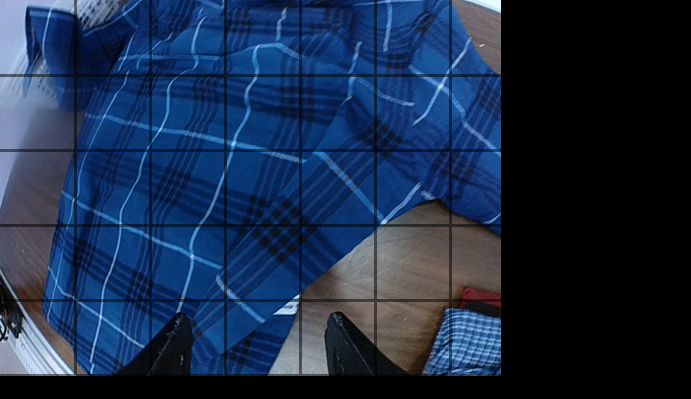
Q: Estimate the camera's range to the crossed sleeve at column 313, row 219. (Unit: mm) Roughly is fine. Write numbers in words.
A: One hundred ninety-six millimetres.
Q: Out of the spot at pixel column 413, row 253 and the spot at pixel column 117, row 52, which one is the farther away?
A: The spot at pixel column 117, row 52.
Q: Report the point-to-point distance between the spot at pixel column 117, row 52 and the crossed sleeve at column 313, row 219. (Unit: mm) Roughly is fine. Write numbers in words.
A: Four hundred seventeen millimetres.
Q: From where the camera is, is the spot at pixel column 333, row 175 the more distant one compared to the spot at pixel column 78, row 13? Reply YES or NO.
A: NO.
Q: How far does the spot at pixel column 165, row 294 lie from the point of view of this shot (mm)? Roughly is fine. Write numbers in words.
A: Two hundred forty-nine millimetres.
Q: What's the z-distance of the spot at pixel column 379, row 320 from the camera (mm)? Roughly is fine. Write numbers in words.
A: One hundred eighty-nine millimetres.
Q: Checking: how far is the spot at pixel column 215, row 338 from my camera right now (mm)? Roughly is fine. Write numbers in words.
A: One hundred eighty-six millimetres.
